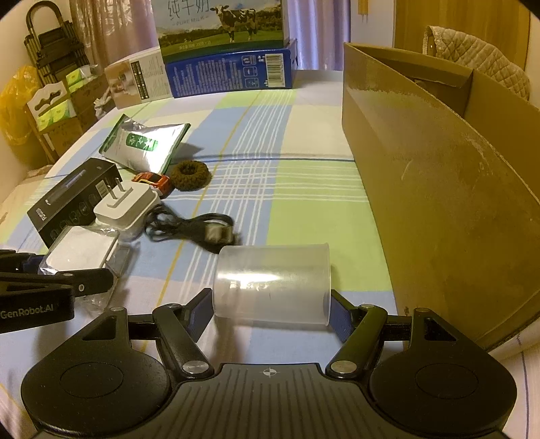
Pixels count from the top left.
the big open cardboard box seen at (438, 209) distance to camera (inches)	4
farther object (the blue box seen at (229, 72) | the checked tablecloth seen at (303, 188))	blue box
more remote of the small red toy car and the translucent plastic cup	small red toy car
